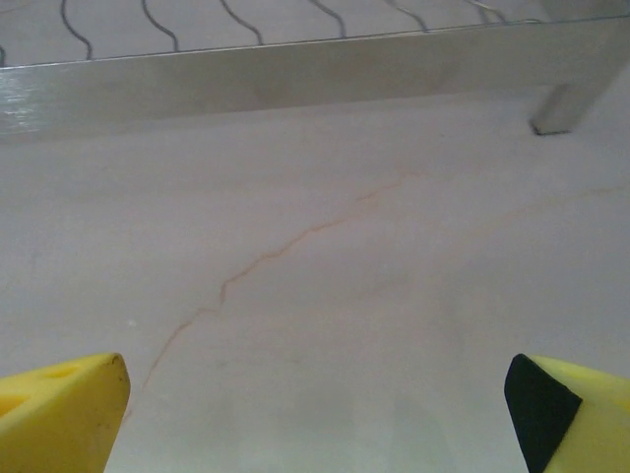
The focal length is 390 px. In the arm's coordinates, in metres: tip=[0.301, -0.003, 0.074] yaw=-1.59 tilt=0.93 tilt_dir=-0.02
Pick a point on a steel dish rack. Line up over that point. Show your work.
Steel dish rack: at (572, 48)
Spot straight below the gripper: (316, 394)
Error right in the picture ≈ 0.102 m
Error up in the picture ≈ 0.125 m
Picture right, in the arm's axes = (cos(yaw), sin(yaw)) = (cos(-1.59), sin(-1.59)) = (-0.019, -1.000)
Picture up, in the arm's axes = (-sin(yaw), cos(yaw)) = (1.000, -0.019)
Move = error right * picture right + error up * picture up = 0.102 * (-0.019, -1.000) + 0.125 * (1.000, -0.019) = (0.123, -0.104) m
Target = tip + move = (0.301, -0.003) + (0.123, -0.104) = (0.424, -0.107) m
Length of the move = sqrt(0.123^2 + (-0.104)^2) = 0.161 m
Lined up already (within 0.02 m)? 0.161 >= 0.02, so no
